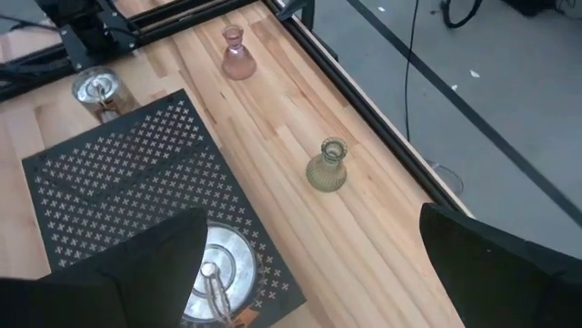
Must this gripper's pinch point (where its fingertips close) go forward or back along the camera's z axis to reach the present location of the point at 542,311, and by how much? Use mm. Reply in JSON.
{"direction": "back", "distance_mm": 49}

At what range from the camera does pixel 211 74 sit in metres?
0.601

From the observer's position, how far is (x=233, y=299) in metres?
0.229

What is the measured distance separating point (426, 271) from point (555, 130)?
5.560 feet

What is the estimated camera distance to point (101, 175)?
0.359 meters

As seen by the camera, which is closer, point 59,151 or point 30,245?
point 59,151

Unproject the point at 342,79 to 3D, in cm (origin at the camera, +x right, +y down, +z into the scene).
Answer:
(10.6, -17.0, 58.3)

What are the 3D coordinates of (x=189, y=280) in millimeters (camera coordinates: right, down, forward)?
(-31, 36, 91)

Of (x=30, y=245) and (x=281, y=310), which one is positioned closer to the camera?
(x=281, y=310)

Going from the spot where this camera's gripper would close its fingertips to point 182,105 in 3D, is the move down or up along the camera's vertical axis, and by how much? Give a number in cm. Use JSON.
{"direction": "up", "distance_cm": 10.1}

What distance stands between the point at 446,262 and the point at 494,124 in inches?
72.64

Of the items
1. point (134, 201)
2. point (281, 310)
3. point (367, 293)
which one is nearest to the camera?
point (281, 310)

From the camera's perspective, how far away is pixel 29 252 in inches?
17.60

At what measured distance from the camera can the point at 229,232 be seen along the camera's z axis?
9.69 inches

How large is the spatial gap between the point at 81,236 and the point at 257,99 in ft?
1.207

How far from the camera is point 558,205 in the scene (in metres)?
1.393

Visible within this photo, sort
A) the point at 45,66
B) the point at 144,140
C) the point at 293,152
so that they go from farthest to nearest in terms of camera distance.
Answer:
the point at 45,66
the point at 293,152
the point at 144,140

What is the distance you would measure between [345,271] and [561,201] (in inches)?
61.25

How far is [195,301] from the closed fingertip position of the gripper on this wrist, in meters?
0.167

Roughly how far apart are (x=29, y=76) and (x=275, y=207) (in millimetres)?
534

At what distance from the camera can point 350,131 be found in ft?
1.805

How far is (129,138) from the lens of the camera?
1.248ft

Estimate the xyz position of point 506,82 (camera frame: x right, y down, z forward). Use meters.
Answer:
(1.276, -0.485, 1.701)

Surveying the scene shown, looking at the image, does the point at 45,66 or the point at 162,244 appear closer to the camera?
the point at 162,244

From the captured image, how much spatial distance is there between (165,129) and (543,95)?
6.875ft

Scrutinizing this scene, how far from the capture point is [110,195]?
347mm

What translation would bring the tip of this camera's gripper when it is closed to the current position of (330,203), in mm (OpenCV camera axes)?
(59, 45, 382)
